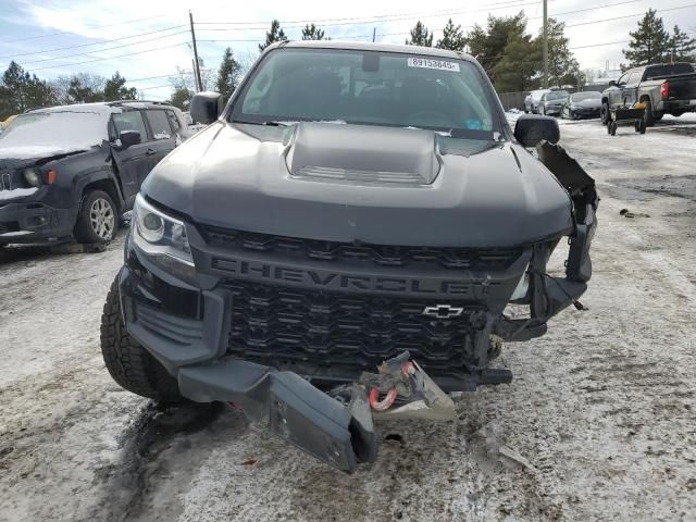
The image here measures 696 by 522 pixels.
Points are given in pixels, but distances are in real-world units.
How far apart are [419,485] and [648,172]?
9084 mm

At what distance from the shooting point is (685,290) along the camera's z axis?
411cm

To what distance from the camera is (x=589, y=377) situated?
2.95 metres

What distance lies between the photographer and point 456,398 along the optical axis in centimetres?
213

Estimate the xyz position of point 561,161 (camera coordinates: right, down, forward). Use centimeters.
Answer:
(109, -51, 297)

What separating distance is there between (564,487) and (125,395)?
6.75 feet

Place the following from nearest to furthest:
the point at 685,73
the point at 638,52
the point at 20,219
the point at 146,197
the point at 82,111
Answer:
the point at 146,197 → the point at 20,219 → the point at 82,111 → the point at 685,73 → the point at 638,52

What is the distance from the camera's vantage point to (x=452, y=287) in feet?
6.21

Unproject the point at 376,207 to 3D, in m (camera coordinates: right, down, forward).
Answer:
(0.09, -0.18, 1.90)

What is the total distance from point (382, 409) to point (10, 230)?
5.05 metres

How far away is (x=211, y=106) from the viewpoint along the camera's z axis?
350 cm

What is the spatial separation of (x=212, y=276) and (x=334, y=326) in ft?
1.44

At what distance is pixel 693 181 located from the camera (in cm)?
851

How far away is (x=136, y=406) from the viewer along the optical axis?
2.78m

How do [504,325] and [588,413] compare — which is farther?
[588,413]

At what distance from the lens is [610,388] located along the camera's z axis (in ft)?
9.27

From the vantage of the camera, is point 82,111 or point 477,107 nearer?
point 477,107

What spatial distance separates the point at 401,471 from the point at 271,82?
229cm

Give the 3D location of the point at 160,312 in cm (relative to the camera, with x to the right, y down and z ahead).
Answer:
(-67, 18, 206)

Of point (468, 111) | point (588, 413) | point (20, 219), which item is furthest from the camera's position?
point (20, 219)

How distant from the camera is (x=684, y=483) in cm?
212

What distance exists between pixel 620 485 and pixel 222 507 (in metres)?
1.45
